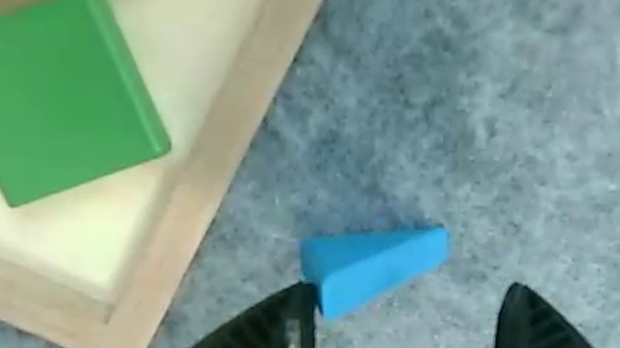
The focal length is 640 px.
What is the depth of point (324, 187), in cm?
14.3
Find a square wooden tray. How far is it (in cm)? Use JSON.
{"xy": [104, 316], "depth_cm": 14.3}
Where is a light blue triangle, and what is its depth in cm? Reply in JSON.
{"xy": [351, 268], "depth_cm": 12.7}
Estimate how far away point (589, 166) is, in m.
0.143
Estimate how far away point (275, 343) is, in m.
0.107
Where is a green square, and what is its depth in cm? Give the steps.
Pixel: (44, 82)
Endpoints: (11, 11), (86, 180)
Apparent size = √((86 - 11)² + (180 - 11)²) = 185 px
True size ≈ 3.5 cm
Distance = focal length · true size / apparent size = 640 · 3.5 / 185 = 12.1 cm
